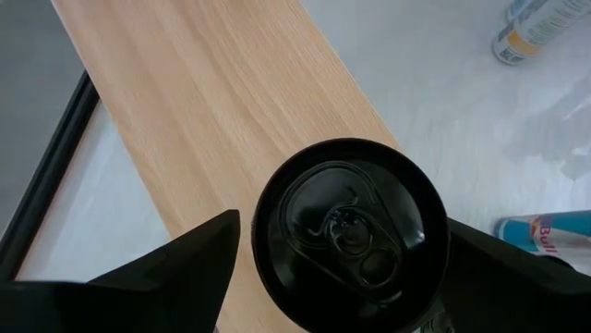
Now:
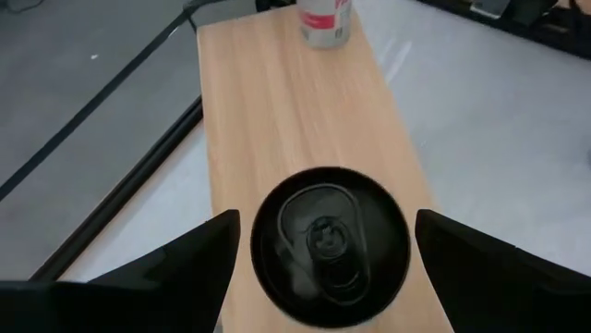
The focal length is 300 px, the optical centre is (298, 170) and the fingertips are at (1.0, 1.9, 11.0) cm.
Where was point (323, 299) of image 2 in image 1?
[362, 301]
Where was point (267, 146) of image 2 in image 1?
[199, 122]
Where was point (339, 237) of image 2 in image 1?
[364, 228]
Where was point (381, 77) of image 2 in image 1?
[301, 8]
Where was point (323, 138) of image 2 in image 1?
[259, 95]
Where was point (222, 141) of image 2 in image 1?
[138, 126]
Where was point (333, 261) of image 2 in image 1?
[362, 257]
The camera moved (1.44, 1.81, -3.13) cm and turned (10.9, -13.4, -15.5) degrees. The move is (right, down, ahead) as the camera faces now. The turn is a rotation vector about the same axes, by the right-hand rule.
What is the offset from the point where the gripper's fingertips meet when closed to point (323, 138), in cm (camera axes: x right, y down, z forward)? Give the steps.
Match in image 1: (259, 95)
Lens distortion: small
Without the rotation = (259, 95) rotated by (-10.9, 13.4, 15.5) degrees = (342, 155)
Disparity in x = 342 − 323 = 19 px
Pixels from centre = 342 − 298 = 44 px
Depth = (focal length × move right − pixels from centre × move ahead) / disparity = (300 × 1.44 − 44 × (-3.13)) / 19 = (432 − (-137.72)) / 19 = 569.72 / 19 = 30.0 cm
Right of the camera = (x − centre x) × depth / focal length = (323 − 298) × 30.0 / 300 = 2.5 cm
Down from the camera = (y − centre y) × depth / focal length = (138 − 170) × 30.0 / 300 = -3.2 cm
Offset = (right, down, depth) − fingertips = (2.5, -3.2, 30.0) − (1.0, 1.9, 11.0) = (1.5, -5.1, 19.0) cm
Between the fingers? no
